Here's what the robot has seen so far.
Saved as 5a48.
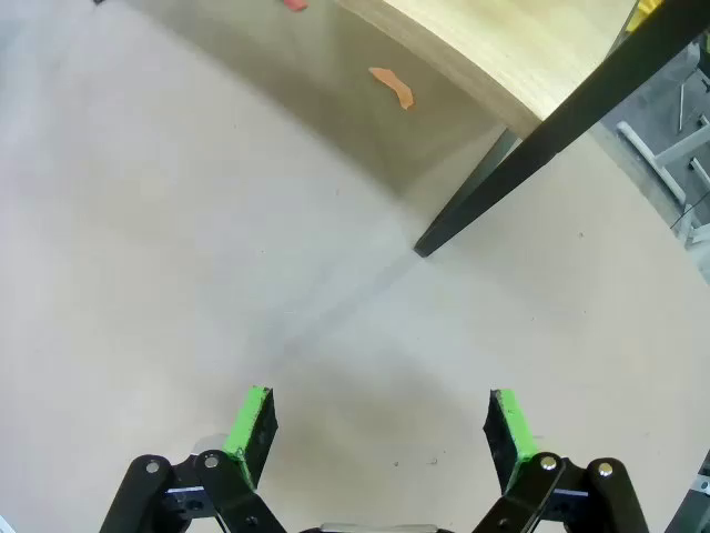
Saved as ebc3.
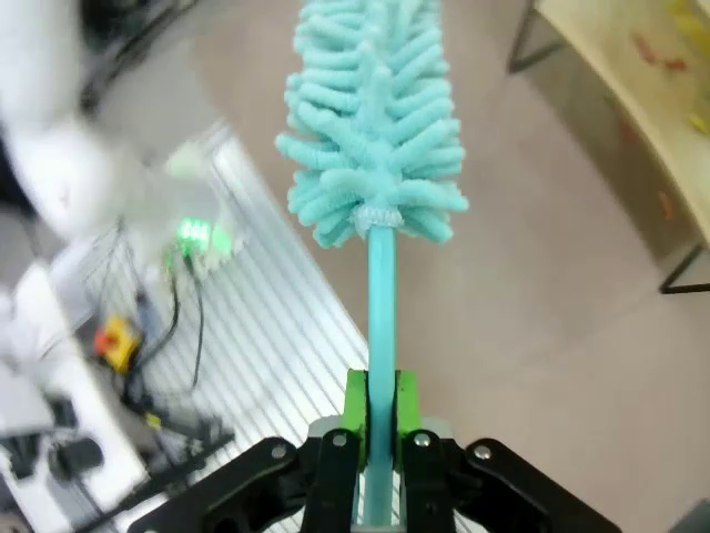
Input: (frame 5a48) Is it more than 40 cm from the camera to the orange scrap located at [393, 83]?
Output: nope
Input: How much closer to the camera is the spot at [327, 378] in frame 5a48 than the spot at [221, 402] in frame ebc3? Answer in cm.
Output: 46.1 cm
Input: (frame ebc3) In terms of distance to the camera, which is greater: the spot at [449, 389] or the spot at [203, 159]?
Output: the spot at [203, 159]
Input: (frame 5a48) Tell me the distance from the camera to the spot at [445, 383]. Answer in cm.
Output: approx. 25.6 cm
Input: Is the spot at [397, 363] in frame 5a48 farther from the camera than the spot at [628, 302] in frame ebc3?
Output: nope
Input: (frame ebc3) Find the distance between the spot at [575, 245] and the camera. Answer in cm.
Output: approx. 48.9 cm
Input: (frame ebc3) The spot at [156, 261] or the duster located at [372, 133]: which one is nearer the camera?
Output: the duster located at [372, 133]
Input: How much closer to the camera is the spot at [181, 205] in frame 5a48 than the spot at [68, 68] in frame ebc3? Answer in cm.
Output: 5.4 cm
